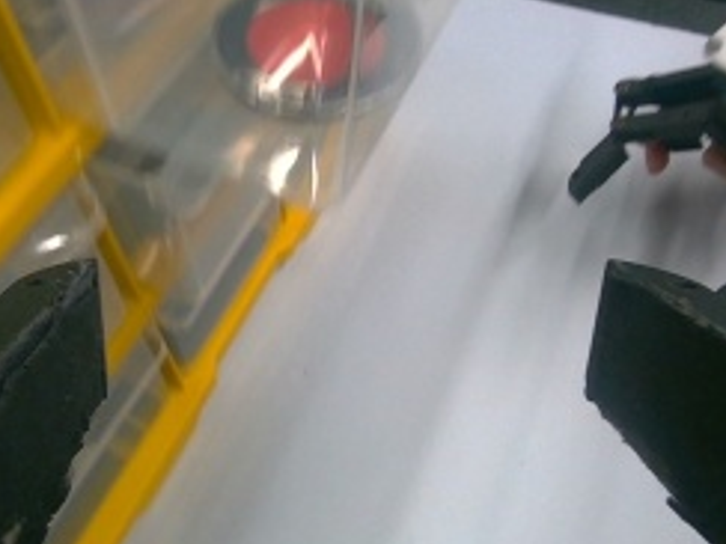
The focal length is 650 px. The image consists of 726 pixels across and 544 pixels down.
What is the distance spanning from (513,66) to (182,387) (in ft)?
1.18

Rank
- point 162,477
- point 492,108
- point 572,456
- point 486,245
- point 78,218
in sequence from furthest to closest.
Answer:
point 492,108 → point 486,245 → point 572,456 → point 162,477 → point 78,218

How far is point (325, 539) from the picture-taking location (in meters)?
0.33

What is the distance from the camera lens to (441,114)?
1.605 feet

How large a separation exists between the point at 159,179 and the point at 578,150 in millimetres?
362

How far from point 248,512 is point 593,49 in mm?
436

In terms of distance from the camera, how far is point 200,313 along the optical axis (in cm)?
32.6

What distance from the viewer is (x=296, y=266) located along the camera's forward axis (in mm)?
416

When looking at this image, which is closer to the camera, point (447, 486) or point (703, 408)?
point (703, 408)

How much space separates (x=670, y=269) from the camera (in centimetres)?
42.8

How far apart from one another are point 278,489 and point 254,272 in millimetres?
123

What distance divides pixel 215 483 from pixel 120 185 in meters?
0.20

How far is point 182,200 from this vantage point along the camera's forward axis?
0.677 feet

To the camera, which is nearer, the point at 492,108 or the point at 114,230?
the point at 114,230

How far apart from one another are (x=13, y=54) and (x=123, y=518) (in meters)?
0.23

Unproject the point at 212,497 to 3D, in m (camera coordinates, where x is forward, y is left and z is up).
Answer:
(0.333, 0.079, -0.118)

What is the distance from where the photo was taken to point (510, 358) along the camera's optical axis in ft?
1.28

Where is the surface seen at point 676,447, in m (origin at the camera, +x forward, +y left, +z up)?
(0.085, -0.038, -0.022)

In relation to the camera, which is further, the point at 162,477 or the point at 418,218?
the point at 418,218

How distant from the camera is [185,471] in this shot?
1.113 ft

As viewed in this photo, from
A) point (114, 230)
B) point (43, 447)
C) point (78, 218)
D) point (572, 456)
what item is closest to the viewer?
point (43, 447)

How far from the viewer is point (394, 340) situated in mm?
391

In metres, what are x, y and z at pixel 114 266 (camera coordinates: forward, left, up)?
(0.231, 0.092, 0.002)
